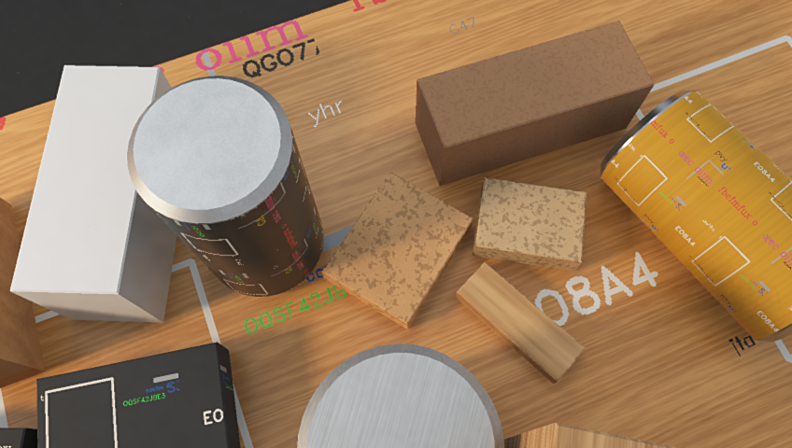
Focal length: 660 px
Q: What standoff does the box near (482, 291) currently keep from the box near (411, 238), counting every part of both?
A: 13 millimeters
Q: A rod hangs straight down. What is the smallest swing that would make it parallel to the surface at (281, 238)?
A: 0°
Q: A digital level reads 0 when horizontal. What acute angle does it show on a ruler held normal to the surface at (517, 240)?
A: 90°
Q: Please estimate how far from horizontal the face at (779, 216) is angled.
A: 4°
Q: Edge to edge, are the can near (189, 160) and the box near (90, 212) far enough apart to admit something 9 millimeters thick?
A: yes
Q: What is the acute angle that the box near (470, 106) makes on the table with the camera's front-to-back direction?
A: 73°
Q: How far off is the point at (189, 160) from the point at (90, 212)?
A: 88 millimeters
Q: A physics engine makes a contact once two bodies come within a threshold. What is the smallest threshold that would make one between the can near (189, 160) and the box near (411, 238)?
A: 7 millimeters
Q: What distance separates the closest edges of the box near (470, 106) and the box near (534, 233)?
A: 9 millimeters
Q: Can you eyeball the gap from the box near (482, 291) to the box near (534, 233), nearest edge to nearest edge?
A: 6 millimeters
